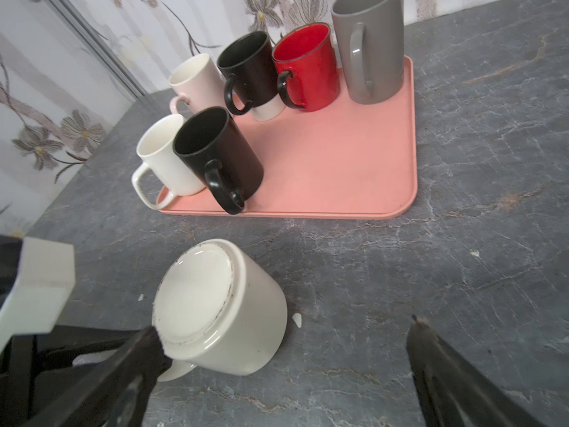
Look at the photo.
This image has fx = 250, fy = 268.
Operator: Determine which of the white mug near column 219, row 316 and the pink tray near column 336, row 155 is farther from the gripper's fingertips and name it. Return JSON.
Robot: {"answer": "pink tray"}
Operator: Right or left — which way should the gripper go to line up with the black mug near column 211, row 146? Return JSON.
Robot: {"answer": "left"}
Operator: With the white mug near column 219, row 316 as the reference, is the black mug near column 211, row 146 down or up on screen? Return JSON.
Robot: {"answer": "up"}
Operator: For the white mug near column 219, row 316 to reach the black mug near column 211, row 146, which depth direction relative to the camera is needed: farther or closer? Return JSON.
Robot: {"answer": "farther"}
